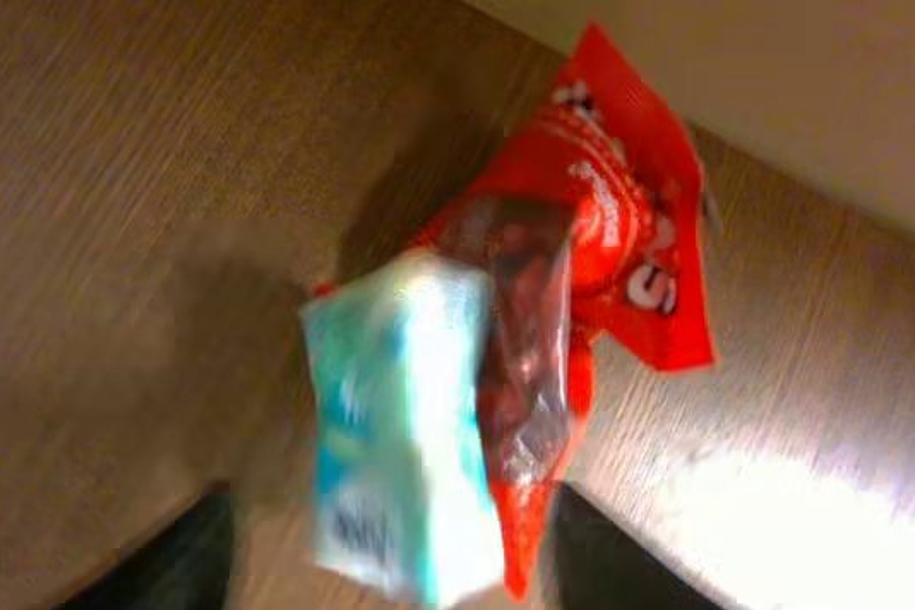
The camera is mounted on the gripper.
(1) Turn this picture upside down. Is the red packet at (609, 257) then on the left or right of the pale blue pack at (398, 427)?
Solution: Left
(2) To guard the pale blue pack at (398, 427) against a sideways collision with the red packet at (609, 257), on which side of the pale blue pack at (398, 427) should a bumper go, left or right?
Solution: Right
